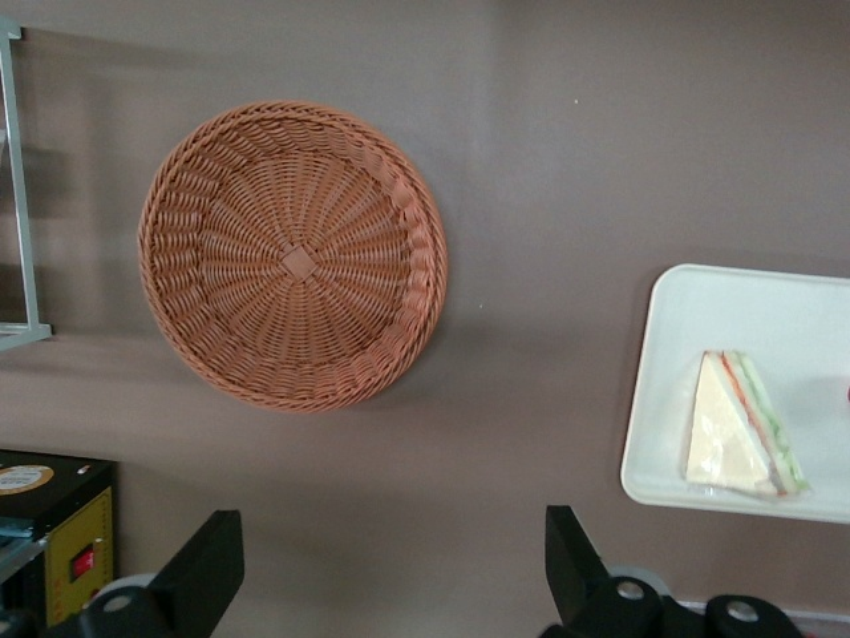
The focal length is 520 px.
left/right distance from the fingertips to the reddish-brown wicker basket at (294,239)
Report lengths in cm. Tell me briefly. Looks like 12.3 cm to the left.
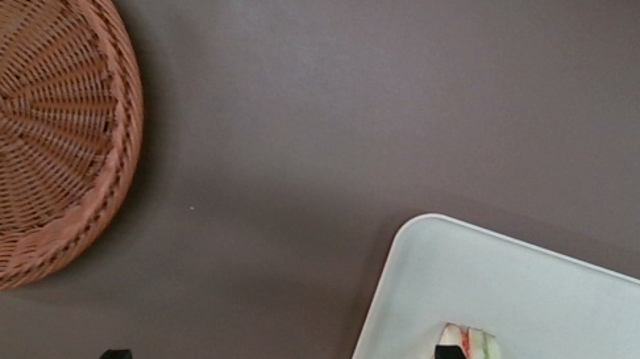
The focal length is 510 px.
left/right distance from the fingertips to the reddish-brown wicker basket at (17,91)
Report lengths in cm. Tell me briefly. Looks like 23.8 cm to the left.
